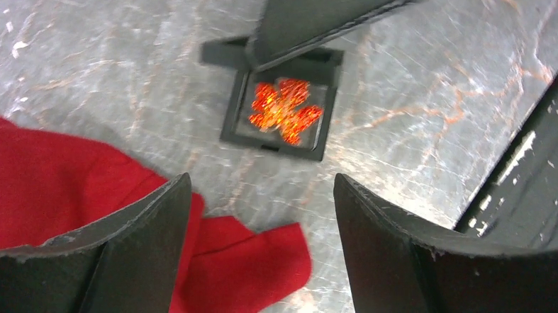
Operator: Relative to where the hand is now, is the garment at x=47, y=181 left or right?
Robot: left
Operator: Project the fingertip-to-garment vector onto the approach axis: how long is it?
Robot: roughly 0.7 centimeters
